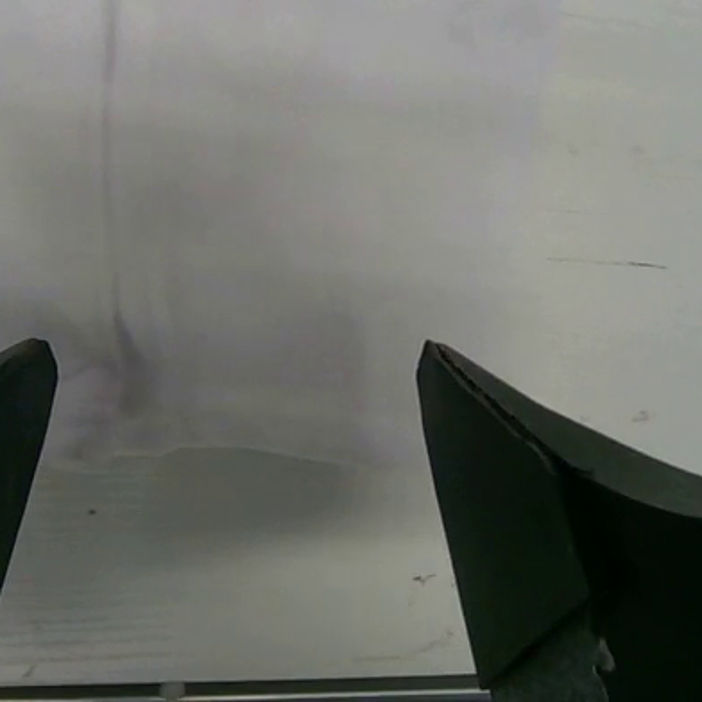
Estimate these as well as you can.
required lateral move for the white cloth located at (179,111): left
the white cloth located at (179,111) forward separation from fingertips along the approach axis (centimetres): 5.6
